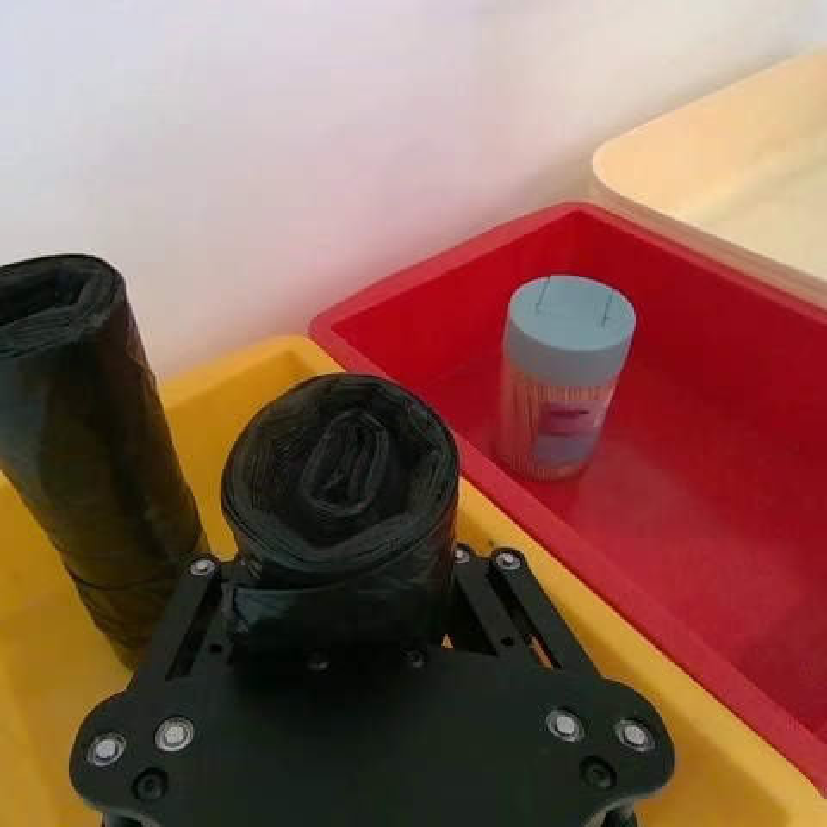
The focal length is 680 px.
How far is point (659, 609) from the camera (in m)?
0.192
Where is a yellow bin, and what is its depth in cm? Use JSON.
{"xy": [4, 659], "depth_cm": 26.3}
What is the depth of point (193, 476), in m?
0.292
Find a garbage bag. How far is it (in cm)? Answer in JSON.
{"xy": [33, 345], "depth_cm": 15.1}
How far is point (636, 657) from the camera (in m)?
0.175
